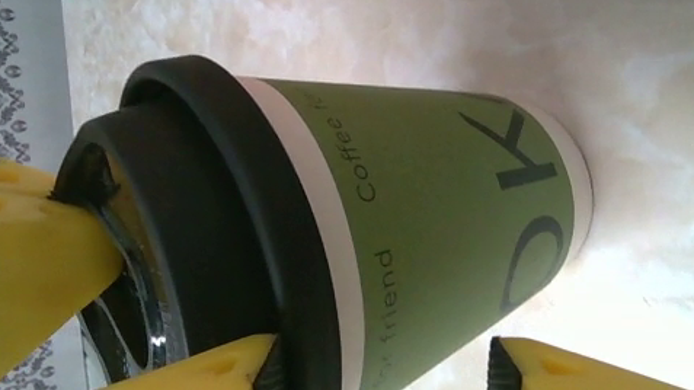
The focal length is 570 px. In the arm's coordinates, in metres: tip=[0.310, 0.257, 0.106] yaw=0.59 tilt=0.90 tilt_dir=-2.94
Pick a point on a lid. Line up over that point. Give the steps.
Lid: pixel (216, 259)
Where the gripper would land: (657, 242)
Offset right in the image ≈ -0.017 m
Offset up in the image ≈ 0.019 m (measured in the arm's xy plane; from this camera angle, the point appears below the landing spot)
Image right, in the arm's axes = (cos(yaw), sin(yaw)) = (cos(0.59), sin(0.59)) = (0.831, 0.556)
Image up, in the arm's axes = (-sin(yaw), cos(yaw)) = (-0.556, 0.831)
Move = offset right × image right + offset up × image up = -0.017 × (0.831, 0.556) + 0.019 × (-0.556, 0.831) = (-0.025, 0.006) m
Goal = tip + move = (0.310, 0.257) + (-0.025, 0.006) = (0.285, 0.263) m
Length of the move = √((-0.025)² + 0.006²) = 0.026 m
Lined up before moving (within 0.02 m)? 0.026 ≥ 0.02, so no
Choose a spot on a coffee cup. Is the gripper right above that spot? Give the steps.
Coffee cup: pixel (432, 216)
Where the gripper would land: (657, 242)
Offset right in the image ≈ -0.012 m
Offset up in the image ≈ 0.020 m
Image right, in the arm's axes = (cos(yaw), sin(yaw)) = (cos(0.59), sin(0.59)) = (0.831, 0.556)
Image up, in the arm's axes = (-sin(yaw), cos(yaw)) = (-0.556, 0.831)
Move = offset right × image right + offset up × image up = -0.012 × (0.831, 0.556) + 0.020 × (-0.556, 0.831) = (-0.021, 0.010) m
Goal = tip + move = (0.310, 0.257) + (-0.021, 0.010) = (0.289, 0.267) m
Length of the move = √((-0.021)² + 0.010²) = 0.023 m
Lined up (within 0.02 m)? 0.023 ≥ 0.02, so no
